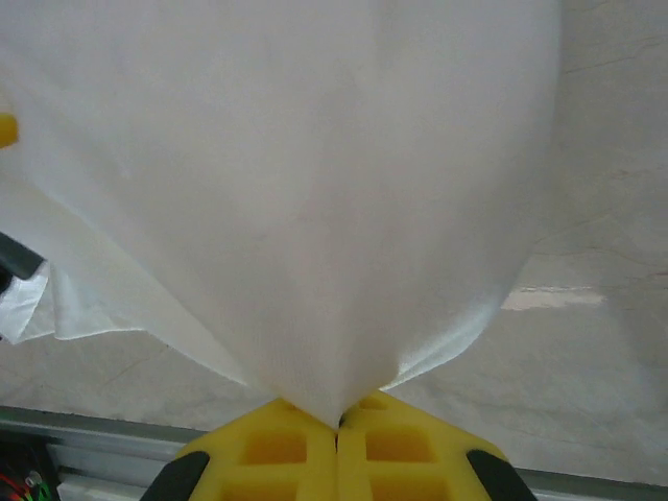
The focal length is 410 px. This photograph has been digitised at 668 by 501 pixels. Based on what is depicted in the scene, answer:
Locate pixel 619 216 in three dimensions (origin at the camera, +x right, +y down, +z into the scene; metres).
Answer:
(0.109, -0.013, 0.152)

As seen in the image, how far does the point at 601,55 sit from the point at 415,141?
2.69 inches

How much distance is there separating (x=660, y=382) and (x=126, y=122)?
0.906ft

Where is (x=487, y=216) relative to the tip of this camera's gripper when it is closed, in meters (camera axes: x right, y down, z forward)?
(0.062, -0.049, 0.069)

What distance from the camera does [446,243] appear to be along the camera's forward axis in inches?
6.24

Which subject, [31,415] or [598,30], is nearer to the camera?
[598,30]

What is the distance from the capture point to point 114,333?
27.6 centimetres

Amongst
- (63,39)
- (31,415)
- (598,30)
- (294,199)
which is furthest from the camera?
(31,415)

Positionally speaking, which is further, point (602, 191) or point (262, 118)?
point (262, 118)

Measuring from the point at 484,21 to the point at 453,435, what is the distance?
0.141m

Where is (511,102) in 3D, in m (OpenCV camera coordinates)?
(0.067, -0.055, 0.150)

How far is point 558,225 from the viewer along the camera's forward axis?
0.527 ft

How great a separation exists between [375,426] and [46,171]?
0.208 m

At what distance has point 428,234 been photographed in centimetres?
16.1

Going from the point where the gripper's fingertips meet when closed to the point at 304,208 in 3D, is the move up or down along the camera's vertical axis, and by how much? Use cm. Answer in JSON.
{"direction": "up", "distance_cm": 5.4}

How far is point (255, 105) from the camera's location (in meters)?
0.189

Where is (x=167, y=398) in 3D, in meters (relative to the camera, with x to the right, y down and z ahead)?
(-0.109, 0.099, 0.276)

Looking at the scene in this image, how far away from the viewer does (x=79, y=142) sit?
0.714ft

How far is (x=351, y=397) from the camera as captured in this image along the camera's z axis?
0.079 m

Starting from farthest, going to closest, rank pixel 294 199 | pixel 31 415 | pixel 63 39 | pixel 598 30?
1. pixel 31 415
2. pixel 63 39
3. pixel 294 199
4. pixel 598 30

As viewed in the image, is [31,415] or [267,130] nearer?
[267,130]

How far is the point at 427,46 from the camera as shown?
0.503 feet

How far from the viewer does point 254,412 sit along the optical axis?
0.076 metres

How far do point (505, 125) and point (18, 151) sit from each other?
223 millimetres

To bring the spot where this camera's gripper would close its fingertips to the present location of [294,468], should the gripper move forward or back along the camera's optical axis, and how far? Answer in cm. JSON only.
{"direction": "back", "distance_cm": 3.3}

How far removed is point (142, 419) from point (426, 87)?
285 mm

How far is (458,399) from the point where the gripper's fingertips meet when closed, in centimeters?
12.7
